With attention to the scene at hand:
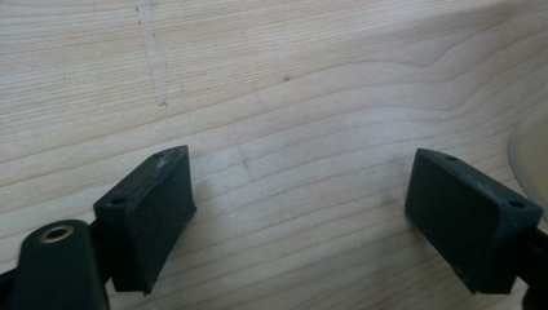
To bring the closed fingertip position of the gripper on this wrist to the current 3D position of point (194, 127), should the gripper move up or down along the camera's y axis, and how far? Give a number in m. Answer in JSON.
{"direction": "up", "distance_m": 0.018}

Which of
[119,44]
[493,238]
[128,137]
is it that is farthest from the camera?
[119,44]

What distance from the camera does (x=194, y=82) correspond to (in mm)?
124

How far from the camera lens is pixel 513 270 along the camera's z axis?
0.065 m

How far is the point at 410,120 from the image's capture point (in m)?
0.117

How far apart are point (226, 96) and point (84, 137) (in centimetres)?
6.0

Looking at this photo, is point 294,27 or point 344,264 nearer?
point 344,264

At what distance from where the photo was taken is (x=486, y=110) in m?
0.119

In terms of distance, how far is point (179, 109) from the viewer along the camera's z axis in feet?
0.390

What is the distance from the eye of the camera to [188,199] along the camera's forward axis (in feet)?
0.319

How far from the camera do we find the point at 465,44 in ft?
0.444

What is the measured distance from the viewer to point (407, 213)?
0.347 feet

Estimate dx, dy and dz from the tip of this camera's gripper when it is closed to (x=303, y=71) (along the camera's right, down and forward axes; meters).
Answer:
(0.003, -0.044, 0.014)

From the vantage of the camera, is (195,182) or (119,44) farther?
(119,44)

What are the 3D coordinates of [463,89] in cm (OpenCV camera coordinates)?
(8.5, -2.9, 12.3)

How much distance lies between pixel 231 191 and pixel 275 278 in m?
0.034

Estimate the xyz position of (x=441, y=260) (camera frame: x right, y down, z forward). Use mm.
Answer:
(59, 37, 97)

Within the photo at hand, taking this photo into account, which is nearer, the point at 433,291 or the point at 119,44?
the point at 433,291

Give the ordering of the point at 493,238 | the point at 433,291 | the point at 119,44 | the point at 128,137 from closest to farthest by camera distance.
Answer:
the point at 493,238 → the point at 433,291 → the point at 128,137 → the point at 119,44

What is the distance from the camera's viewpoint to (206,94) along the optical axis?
0.401 feet

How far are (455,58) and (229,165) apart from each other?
11.7 cm

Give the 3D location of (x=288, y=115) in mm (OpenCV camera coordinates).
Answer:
(7, -16, 118)

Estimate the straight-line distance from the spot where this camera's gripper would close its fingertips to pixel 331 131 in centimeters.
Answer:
2.1

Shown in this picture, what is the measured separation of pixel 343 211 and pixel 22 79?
0.150 metres

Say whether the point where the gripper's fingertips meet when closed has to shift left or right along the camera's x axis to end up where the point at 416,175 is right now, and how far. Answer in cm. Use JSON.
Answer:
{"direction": "right", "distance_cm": 3.5}

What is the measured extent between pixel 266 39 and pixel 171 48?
4.6 cm
